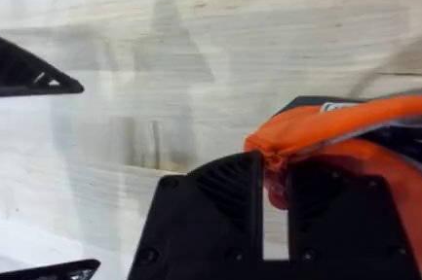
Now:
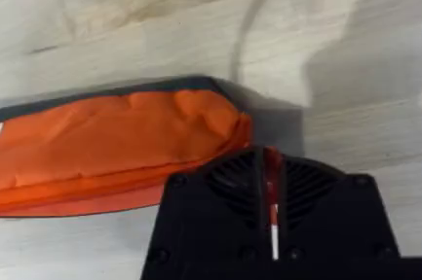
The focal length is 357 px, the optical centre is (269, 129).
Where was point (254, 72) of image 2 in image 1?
out of view
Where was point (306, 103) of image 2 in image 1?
out of view
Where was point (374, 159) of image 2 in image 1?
out of view
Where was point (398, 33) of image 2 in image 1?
out of view
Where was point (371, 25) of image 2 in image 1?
out of view
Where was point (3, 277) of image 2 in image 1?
out of view
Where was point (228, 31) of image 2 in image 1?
out of view
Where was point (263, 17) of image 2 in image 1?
out of view
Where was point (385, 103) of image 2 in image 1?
out of view
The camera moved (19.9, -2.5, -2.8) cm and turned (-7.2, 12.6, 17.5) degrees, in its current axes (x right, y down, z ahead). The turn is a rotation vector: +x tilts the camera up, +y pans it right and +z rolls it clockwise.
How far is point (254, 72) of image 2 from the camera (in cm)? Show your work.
Match in image 1: out of view, so can't triangulate
Depth ≈ 25.0 cm
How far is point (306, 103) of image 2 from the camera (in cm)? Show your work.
Match in image 1: out of view, so can't triangulate
Depth ≈ 25.1 cm
